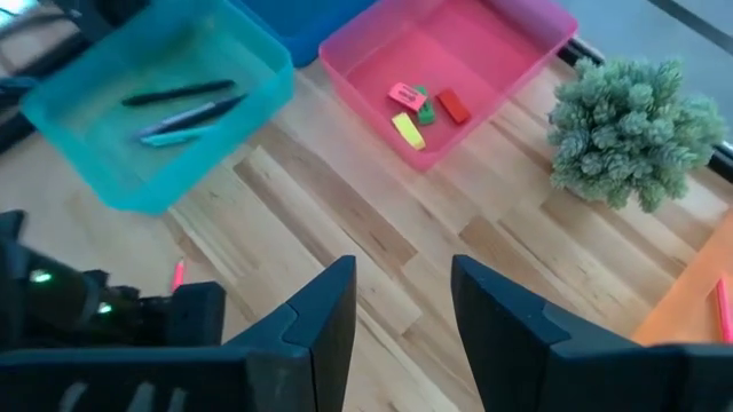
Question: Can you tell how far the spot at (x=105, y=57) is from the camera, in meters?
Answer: 0.448 m, roughly.

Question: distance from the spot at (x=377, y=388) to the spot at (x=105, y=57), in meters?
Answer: 0.501 m

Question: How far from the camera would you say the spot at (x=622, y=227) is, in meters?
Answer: Looks like 0.425 m.

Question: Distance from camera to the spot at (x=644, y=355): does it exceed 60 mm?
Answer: no

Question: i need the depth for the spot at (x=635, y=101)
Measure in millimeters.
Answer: Estimated at 320 mm.

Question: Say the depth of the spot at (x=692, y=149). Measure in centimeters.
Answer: Estimated at 32.2 cm.

